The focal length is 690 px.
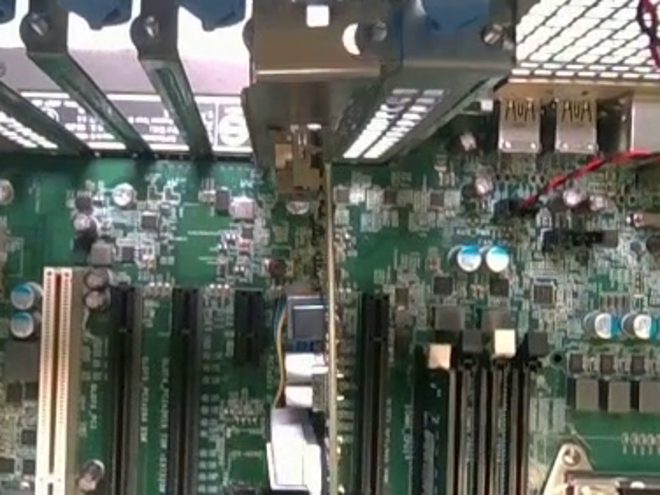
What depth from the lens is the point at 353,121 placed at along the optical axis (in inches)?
6.70

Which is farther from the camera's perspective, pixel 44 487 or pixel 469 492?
pixel 469 492

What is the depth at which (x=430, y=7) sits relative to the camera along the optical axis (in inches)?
4.67

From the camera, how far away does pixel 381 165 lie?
0.236 metres

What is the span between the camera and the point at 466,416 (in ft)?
0.763

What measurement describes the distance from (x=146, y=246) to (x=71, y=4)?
124 millimetres

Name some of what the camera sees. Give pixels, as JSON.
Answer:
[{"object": "gpu", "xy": [301, 355]}]

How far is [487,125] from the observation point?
232 millimetres

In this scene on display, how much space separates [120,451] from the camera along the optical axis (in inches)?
8.72

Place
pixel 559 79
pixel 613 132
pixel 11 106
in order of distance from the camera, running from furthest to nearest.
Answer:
pixel 613 132
pixel 559 79
pixel 11 106

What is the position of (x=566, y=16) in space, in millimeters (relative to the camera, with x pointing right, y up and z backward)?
(52, 51, -161)

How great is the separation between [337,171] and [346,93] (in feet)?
0.301

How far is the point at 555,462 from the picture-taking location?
0.781 feet

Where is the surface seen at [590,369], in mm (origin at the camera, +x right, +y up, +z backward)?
(85, -41, -240)

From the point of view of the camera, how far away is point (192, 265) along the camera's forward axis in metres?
0.228

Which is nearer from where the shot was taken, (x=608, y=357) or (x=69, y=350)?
(x=69, y=350)

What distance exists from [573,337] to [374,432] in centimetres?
7.4

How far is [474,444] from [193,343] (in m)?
0.098
